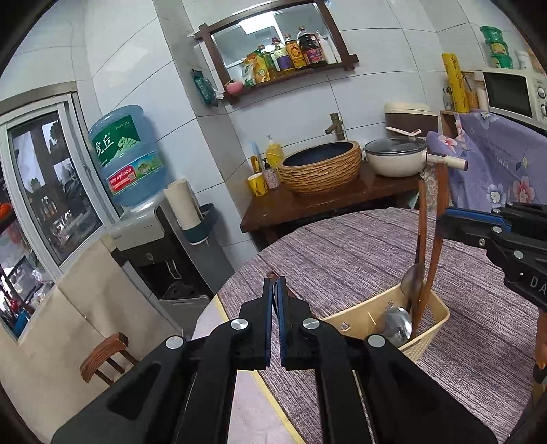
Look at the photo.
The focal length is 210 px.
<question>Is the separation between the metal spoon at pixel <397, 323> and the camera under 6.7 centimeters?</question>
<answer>nope</answer>
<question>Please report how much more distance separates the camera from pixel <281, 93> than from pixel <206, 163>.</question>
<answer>~15.5 centimeters</answer>
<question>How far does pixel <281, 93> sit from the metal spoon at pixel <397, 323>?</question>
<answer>~112.9 centimeters</answer>
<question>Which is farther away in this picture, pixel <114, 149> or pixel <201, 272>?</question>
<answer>pixel <201, 272></answer>
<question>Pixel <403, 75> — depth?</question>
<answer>~77.2 centimeters</answer>
